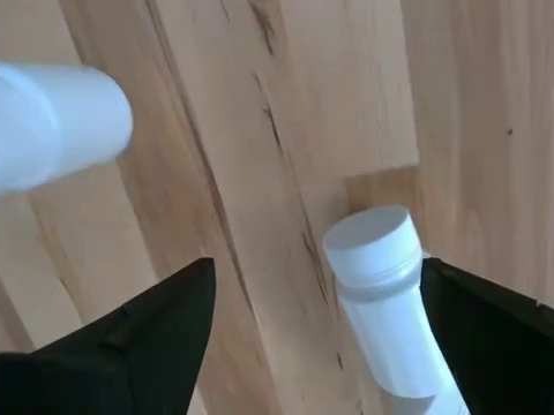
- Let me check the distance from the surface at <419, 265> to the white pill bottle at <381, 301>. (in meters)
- 0.020 m
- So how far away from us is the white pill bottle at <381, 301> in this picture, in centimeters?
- 13.5 cm
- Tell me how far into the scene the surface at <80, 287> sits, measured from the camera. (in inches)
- 8.0 in
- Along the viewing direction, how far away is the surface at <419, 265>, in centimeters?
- 13.8 cm
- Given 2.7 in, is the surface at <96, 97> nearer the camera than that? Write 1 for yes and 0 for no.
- 0
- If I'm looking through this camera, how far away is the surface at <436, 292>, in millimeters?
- 95 mm
